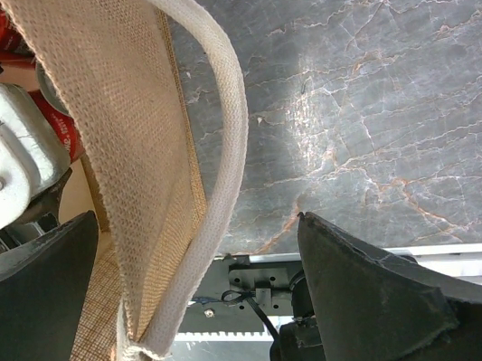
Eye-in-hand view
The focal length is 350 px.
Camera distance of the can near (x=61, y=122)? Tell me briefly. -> About 9.9 in from the camera.
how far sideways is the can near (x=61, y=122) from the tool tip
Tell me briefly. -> Probably 3.8 in to the left.
